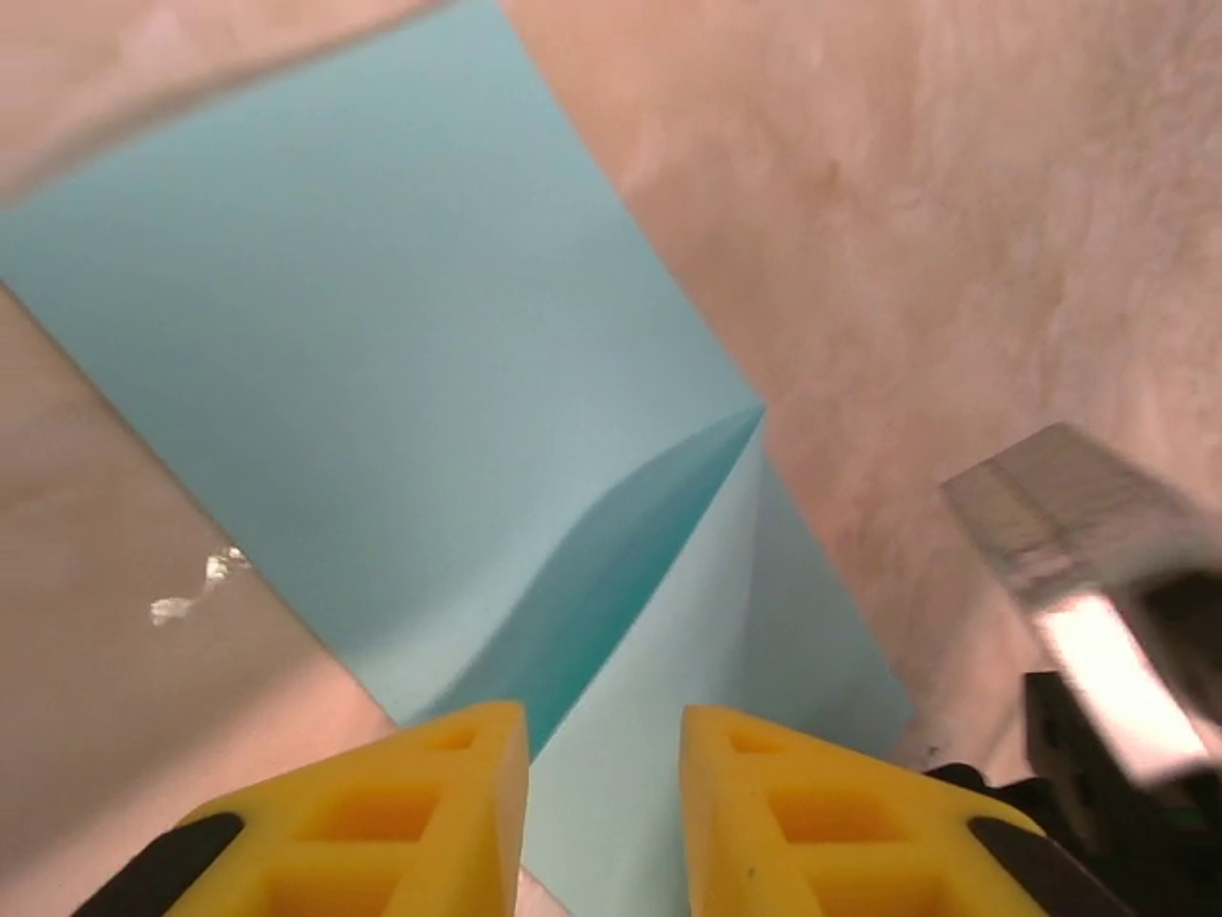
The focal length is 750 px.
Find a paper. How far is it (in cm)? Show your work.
Pixel: (367, 295)
Opposite edges: (224, 102), (673, 782)
Apparent size = √((673 - 224)² + (782 - 102)²) = 815 px
Actual size ≈ 14.3 cm
Distance from the camera = focal length · actual size / apparent size = 750 · 14.3 / 815 = 13.2 cm
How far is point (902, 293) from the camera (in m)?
0.205
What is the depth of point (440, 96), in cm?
13.2
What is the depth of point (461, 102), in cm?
13.4
